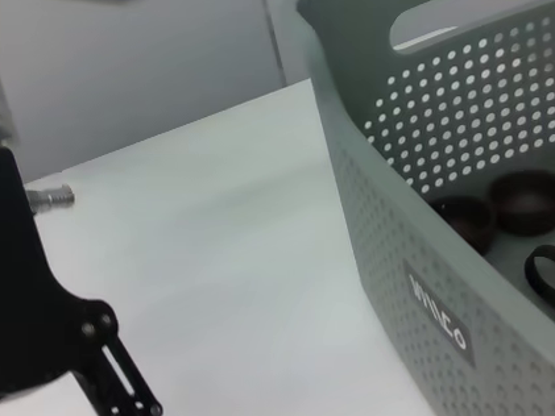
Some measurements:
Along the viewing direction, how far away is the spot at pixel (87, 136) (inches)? 32.4 in
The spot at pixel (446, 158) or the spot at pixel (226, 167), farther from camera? the spot at pixel (226, 167)
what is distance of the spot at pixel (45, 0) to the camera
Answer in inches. 29.1 in
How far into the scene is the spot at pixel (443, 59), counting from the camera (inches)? 18.7 in
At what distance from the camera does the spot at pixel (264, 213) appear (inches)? 23.2 in
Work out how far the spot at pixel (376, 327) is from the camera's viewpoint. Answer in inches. 18.6 in
